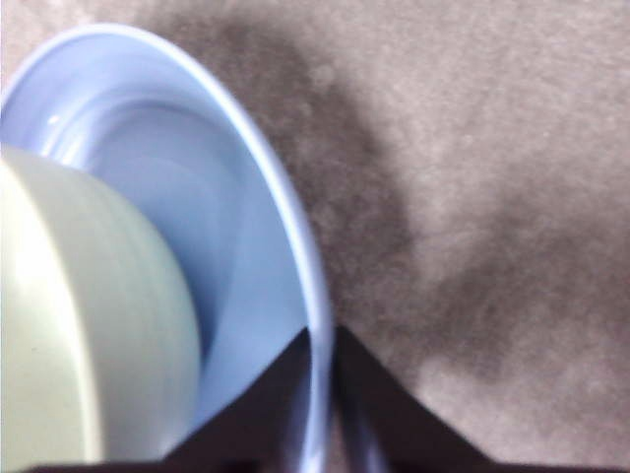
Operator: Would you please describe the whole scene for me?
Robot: A light blue, rounded container lies on a mottled grey-brown surface, with a pale greenish-cream container in front of it at the left. Dark, blurry shapes, probably the gripper's fingers, meet the blue rim near the bottom, and soft shadows fall across the surface.
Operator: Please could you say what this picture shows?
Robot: The picture shows a close-up of a light blue container and a pale cream one on a grey-brown surface, with dark gripper fingers at the blue rim.
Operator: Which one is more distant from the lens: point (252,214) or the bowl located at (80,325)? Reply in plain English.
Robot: Of point (252,214) and the bowl located at (80,325), the more remote from the camera is point (252,214).
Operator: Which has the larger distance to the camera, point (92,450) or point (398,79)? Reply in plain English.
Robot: Between point (92,450) and point (398,79), the greater distance from the camera belongs to point (398,79).
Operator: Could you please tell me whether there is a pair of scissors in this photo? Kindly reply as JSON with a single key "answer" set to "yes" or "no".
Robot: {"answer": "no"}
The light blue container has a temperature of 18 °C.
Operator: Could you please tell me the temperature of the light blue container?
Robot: 18 °C
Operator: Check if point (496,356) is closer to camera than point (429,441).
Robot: no
